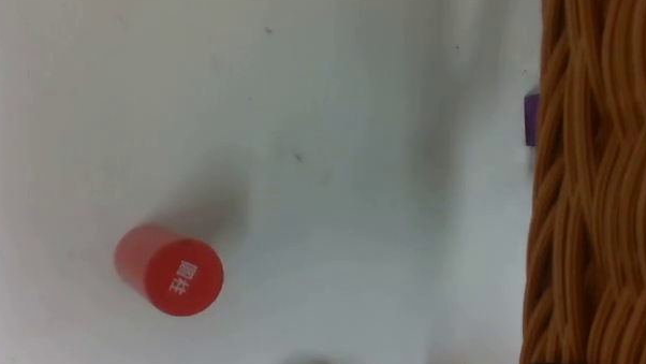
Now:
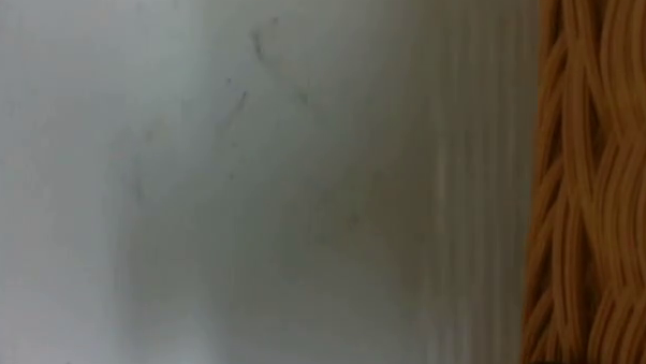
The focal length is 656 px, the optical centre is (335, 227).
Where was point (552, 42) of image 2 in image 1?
moved
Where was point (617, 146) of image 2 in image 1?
moved
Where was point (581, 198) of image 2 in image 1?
moved
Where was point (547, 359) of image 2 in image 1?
on the gripper
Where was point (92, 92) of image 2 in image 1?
out of view
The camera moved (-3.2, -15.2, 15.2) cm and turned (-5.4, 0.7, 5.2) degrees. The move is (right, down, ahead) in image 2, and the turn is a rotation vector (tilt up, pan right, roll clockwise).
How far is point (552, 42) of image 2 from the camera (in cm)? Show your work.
In image 1: it moved, so can't triangulate
Depth by eye ≈ 12.6 cm
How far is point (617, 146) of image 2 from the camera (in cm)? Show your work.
In image 1: it moved, so can't triangulate
Depth by eye ≈ 11.3 cm
